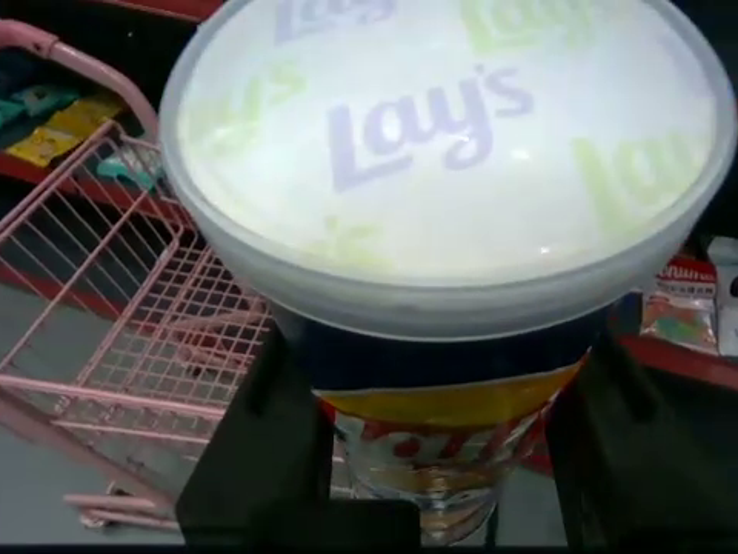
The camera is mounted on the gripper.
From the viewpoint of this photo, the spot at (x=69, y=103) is 1139 millimeters away.
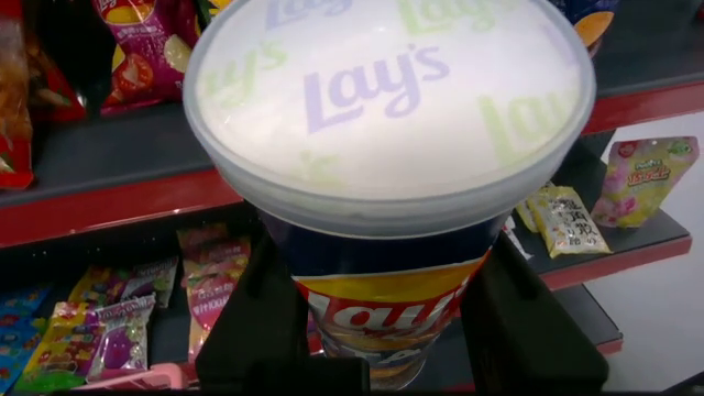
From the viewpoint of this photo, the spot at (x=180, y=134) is 419 millimeters away.
